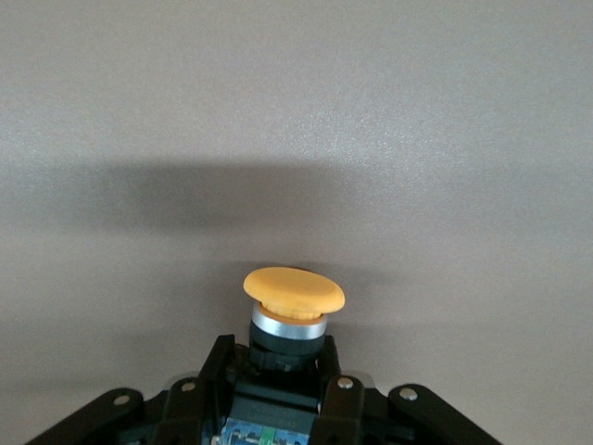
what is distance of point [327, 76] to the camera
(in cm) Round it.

15 cm.

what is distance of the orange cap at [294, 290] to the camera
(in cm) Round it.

14 cm.

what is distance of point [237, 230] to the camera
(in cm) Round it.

16 cm.

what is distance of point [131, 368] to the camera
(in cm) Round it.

17 cm.

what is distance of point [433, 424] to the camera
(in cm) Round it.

9 cm.

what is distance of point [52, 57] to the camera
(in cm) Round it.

15 cm.

